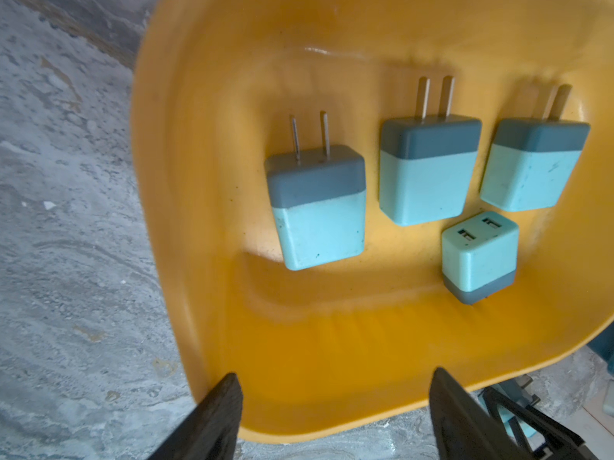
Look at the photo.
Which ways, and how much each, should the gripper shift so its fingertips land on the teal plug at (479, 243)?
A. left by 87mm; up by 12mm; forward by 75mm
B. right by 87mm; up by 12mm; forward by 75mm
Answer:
B
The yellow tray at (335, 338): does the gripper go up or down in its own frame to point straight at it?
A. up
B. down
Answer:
B
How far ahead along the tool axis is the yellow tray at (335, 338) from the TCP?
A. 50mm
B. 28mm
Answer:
A
